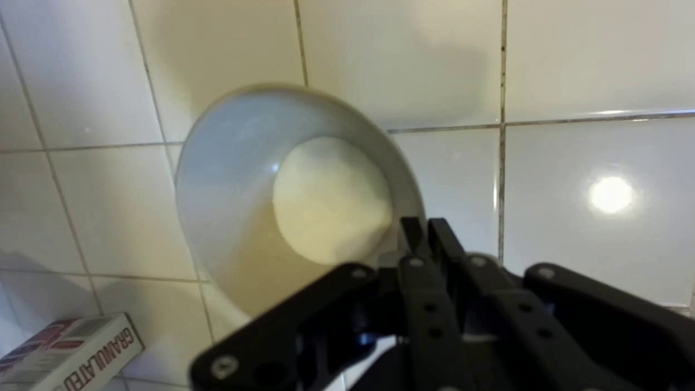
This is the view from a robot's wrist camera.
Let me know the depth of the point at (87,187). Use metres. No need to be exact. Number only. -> 0.33
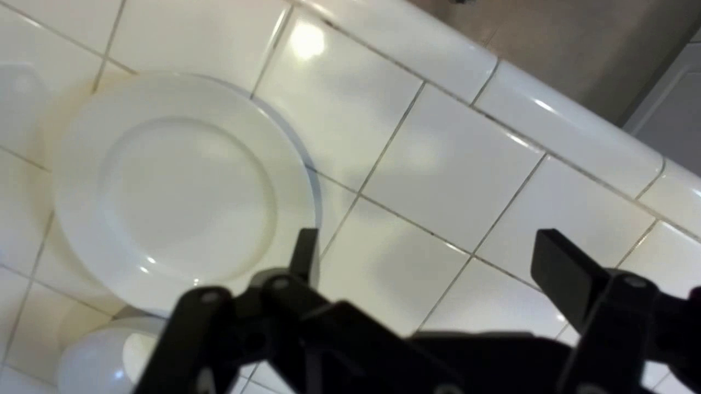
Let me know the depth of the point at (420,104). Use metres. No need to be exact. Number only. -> 0.31
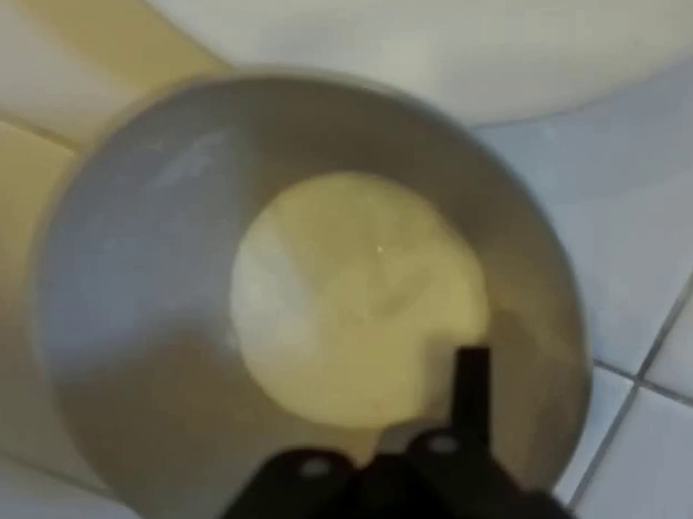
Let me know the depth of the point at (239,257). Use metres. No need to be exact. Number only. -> 0.24
